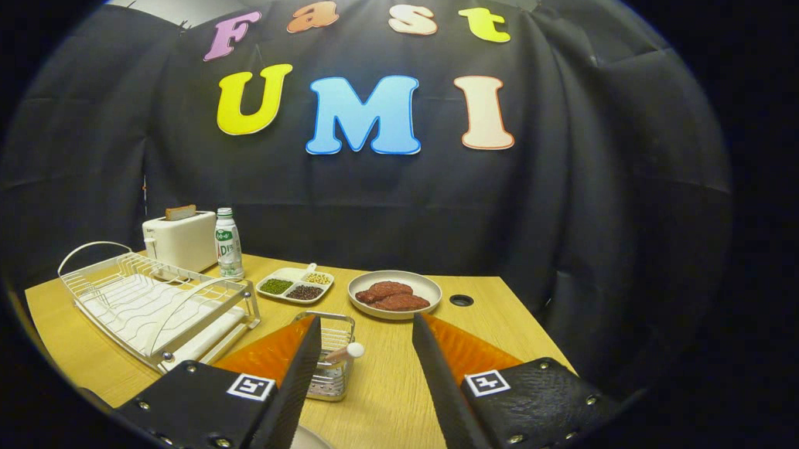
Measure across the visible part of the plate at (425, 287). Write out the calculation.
True span ≈ 19.6 cm
Edges: (348, 295), (442, 295)
Apparent span = 442 − 348 = 94 px
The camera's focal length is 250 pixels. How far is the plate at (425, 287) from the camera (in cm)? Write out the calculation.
Distance = focal length × true span ÷ apparent span = 250 × 19.6 ÷ 94 = 52.1 cm
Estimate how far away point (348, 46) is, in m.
0.67
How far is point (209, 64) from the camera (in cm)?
68.9
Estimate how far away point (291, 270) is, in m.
0.60
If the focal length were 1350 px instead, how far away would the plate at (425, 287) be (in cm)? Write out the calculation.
Distance = focal length × true span ÷ apparent span = 1350 × 19.6 ÷ 94 = 281.5 cm
